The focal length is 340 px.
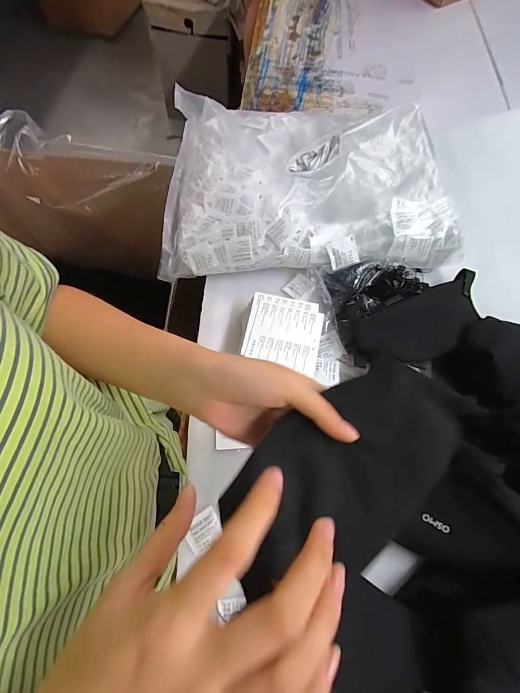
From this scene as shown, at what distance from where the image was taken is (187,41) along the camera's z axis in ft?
5.275

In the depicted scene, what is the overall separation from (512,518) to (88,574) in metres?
0.362

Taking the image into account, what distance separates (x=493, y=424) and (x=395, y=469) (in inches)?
7.31

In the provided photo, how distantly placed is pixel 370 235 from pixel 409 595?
1.486 ft

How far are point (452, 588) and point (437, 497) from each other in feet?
0.295

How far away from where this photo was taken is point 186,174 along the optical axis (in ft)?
1.829

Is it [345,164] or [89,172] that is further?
[89,172]

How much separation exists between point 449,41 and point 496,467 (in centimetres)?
132.0

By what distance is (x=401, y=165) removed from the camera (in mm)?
565

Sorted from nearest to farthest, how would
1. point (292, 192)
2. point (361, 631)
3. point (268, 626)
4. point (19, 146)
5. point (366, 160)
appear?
point (268, 626) → point (361, 631) → point (292, 192) → point (366, 160) → point (19, 146)

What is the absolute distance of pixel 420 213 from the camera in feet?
1.682

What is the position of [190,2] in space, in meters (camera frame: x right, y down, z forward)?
(-0.315, -1.547, 1.531)

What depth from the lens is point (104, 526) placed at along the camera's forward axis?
25.3 cm

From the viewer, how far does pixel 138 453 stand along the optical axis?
0.994 feet

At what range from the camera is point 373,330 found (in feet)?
1.468

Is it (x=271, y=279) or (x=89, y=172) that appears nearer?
(x=271, y=279)

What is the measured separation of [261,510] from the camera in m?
0.160

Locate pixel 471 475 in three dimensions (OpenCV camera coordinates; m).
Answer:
(0.207, 0.126, 0.333)

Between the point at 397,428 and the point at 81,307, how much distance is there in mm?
295

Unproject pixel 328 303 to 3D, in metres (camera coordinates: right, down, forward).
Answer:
(0.102, -0.065, 0.508)

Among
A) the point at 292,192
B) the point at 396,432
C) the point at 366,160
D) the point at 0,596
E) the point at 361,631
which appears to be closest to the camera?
the point at 0,596

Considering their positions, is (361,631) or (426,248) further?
(426,248)

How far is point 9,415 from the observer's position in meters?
0.183
